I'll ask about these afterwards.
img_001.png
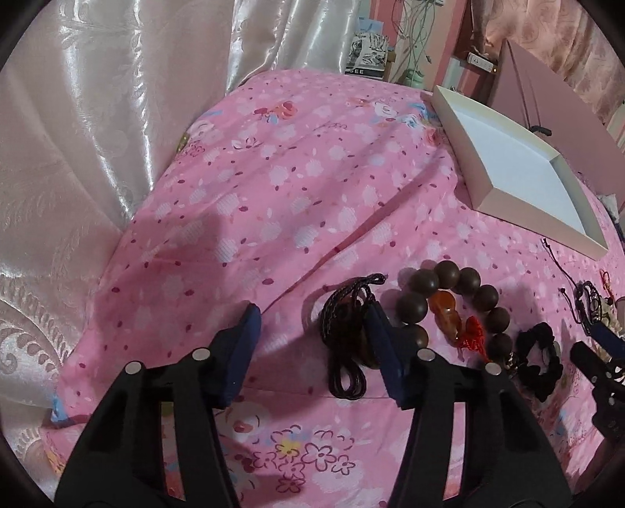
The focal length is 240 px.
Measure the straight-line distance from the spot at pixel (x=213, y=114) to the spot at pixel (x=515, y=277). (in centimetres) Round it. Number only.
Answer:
36
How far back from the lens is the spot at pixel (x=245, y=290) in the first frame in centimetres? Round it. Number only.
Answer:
13
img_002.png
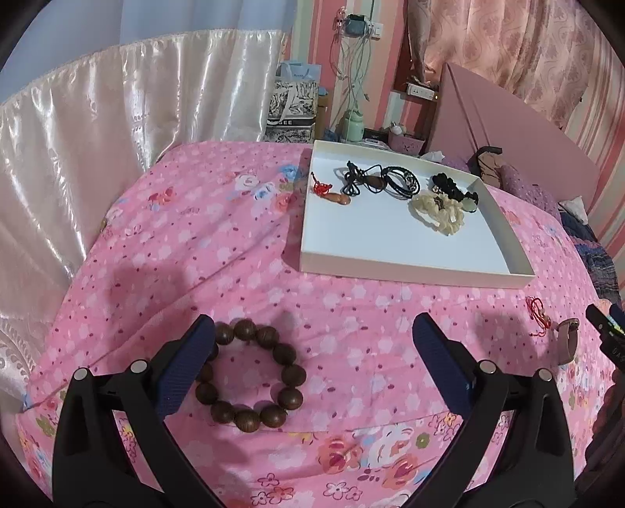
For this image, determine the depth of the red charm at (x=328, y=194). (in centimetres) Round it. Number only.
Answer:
32
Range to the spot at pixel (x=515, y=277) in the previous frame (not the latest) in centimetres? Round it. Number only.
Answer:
16
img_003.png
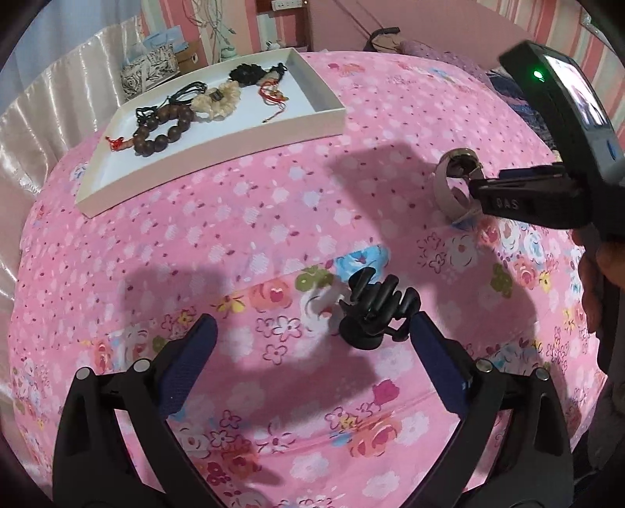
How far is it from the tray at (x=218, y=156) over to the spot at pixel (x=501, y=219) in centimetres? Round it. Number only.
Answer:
30
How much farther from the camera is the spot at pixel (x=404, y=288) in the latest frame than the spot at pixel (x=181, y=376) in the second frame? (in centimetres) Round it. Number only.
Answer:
10
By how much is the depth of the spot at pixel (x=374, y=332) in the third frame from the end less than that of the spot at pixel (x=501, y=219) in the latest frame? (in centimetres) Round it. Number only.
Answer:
9
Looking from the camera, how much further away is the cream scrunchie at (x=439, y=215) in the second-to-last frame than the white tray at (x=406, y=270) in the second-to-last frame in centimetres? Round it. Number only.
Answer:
8
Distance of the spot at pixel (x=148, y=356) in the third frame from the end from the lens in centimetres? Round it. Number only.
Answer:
11
